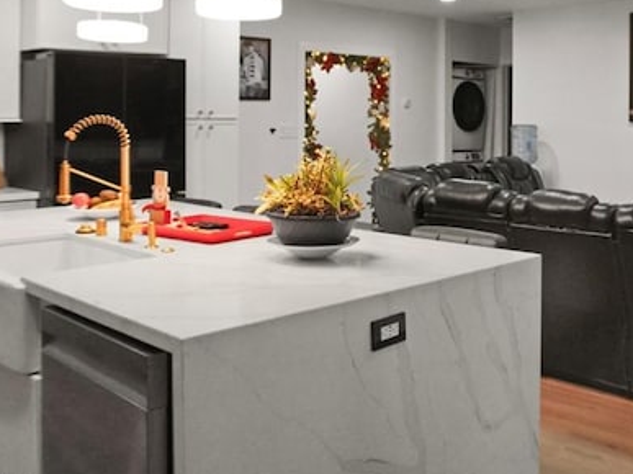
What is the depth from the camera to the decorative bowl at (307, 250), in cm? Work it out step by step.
Opposite edges: (268, 242), (358, 241)
Actual span across the line of sight ≈ 27.1 cm
Apparent span = sqrt((358 - 268)^2 + (242 - 241)^2) = 90 px
Focal length ≈ 750 px
Depth = focal length * actual span / apparent span = 750 * 27.1 / 90 = 225.8 cm
